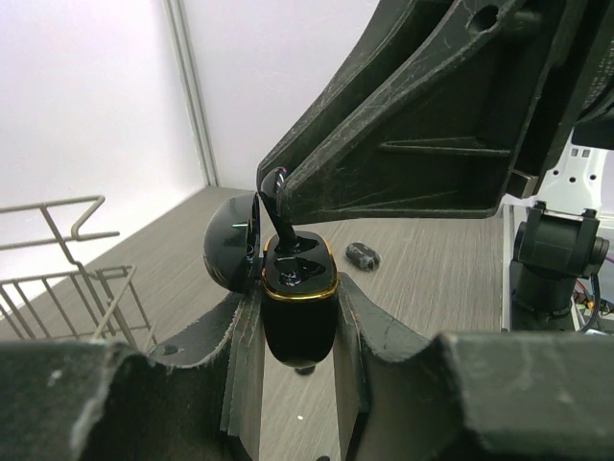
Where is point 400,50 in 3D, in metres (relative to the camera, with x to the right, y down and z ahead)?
(0.032, -0.063, 0.129)

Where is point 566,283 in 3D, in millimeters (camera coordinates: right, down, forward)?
(314, 62, 453)

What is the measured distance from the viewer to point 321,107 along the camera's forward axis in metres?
0.129

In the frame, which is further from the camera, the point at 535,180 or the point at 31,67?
the point at 31,67

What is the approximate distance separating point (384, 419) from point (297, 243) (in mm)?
75

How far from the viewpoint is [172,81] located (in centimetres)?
86.6

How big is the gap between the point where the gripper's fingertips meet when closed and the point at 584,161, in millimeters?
405

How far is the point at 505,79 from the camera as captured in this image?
4.59 inches

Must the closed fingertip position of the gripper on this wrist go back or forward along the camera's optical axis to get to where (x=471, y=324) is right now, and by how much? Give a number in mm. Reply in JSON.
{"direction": "forward", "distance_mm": 341}

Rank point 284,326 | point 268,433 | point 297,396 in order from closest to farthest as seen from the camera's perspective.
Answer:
1. point 284,326
2. point 268,433
3. point 297,396

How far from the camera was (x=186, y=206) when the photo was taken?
2.899ft

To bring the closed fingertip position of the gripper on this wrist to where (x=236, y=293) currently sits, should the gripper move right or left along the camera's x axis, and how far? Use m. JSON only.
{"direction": "left", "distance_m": 0.018}

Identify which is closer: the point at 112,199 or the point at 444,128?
the point at 444,128

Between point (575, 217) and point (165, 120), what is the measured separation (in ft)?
2.652

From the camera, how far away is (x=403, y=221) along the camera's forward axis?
2.440 ft

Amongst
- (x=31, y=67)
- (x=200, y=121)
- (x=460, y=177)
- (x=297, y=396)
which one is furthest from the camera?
(x=200, y=121)

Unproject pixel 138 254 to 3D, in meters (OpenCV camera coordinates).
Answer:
(-0.320, 0.041, 0.710)

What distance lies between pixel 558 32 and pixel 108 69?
0.800m

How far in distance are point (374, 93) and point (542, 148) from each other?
0.065 m

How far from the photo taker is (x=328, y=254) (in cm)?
12.3

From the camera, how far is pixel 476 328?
18.91 inches

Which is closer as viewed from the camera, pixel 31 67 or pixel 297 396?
pixel 297 396

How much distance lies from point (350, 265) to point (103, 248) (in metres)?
0.489

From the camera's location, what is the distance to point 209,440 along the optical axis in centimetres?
6.4

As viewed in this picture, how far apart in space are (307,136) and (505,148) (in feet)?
0.217

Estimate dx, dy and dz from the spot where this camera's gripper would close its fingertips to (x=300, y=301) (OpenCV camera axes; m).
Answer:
(0.001, 0.001, -0.044)

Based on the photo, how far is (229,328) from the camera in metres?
0.086
